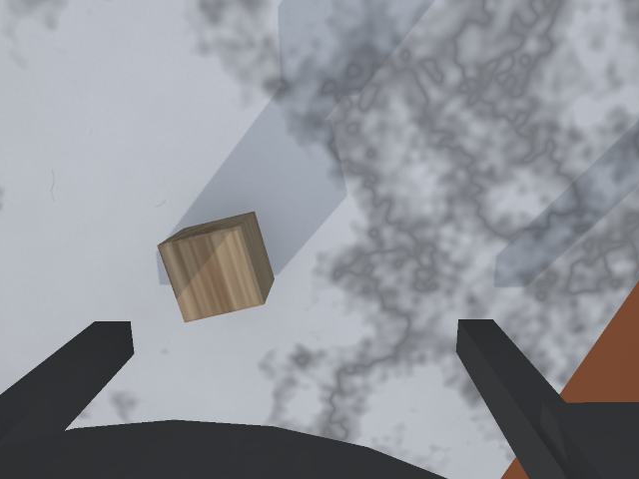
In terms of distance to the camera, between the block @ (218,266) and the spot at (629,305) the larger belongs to the spot at (629,305).
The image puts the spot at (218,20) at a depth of 11.7 cm.
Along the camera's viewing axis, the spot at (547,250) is 12.9 cm out.
